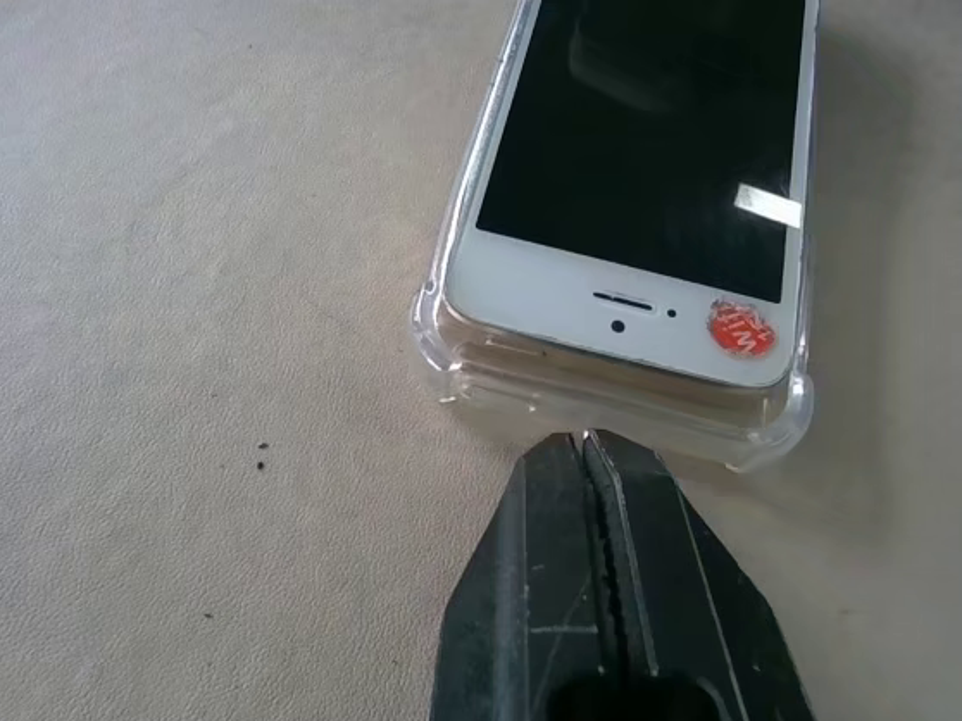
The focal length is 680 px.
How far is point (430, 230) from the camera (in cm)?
12.5
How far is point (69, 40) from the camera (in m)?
0.138
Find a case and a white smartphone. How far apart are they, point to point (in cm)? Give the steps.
Case: at (526, 387), depth ≈ 10.4 cm
White smartphone: at (630, 231), depth ≈ 10.9 cm
Gap in the image plane ≈ 3.0 cm
Depth gap = 10.9 - 10.4 = 0.5 cm
Distance = sqrt(gap in the image plane^2 + depth gap^2) = sqrt(3.0^2 + 0.5^2) = 3.0 cm
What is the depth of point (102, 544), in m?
0.097
